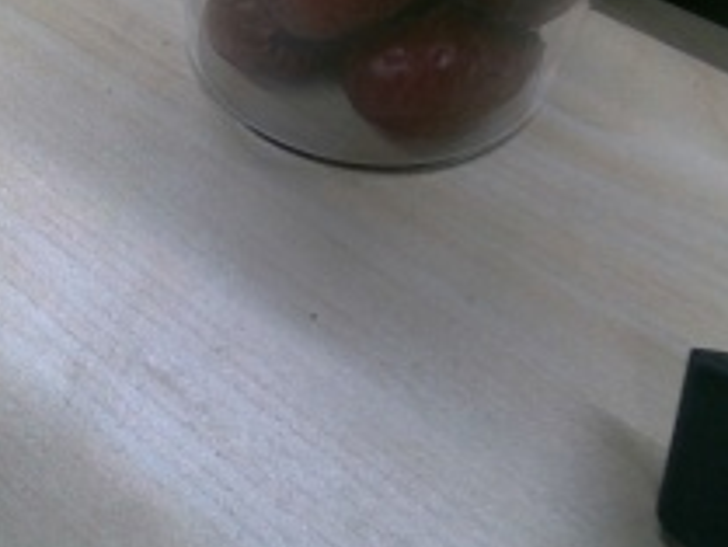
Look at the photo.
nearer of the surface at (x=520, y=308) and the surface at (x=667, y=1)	the surface at (x=520, y=308)
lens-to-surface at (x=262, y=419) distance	3.9 in
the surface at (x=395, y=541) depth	3.7 in
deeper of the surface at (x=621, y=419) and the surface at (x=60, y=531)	the surface at (x=621, y=419)
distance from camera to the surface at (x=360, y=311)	4.4 in
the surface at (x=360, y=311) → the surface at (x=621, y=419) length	1.5 in
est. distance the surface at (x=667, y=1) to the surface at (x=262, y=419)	4.4 in
